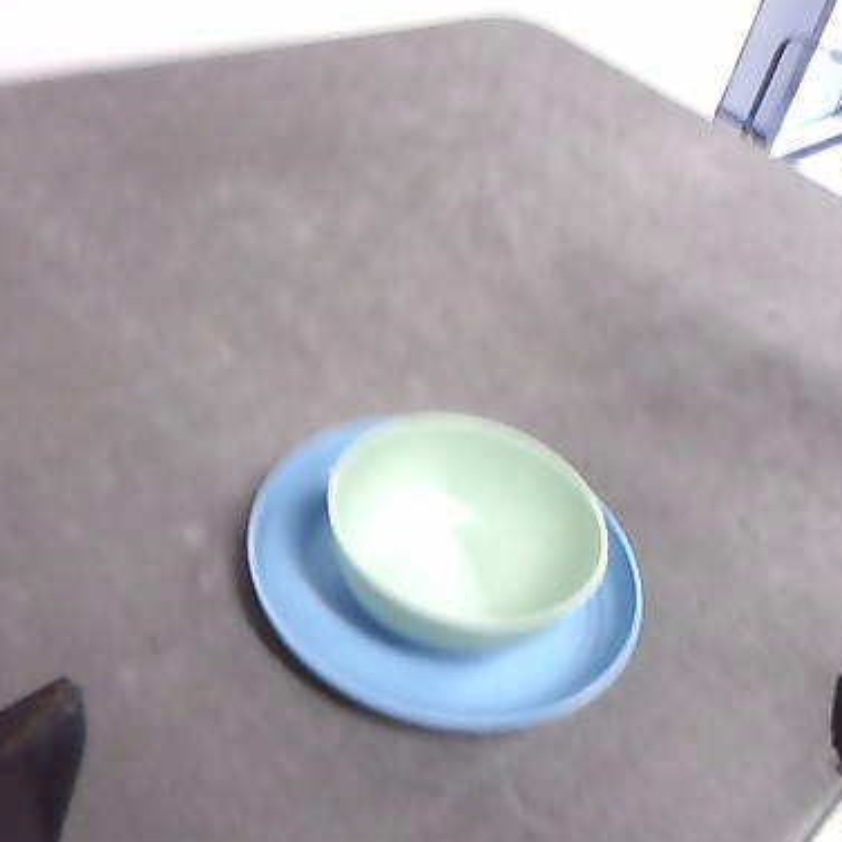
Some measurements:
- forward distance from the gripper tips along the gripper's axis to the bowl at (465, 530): 390mm.
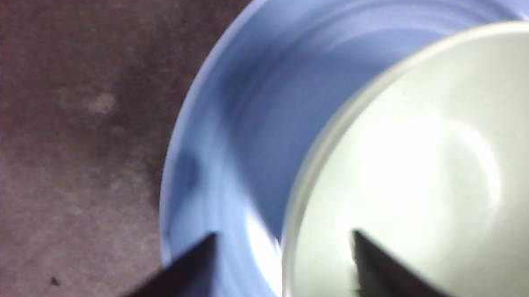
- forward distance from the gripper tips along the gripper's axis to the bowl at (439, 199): 44mm.
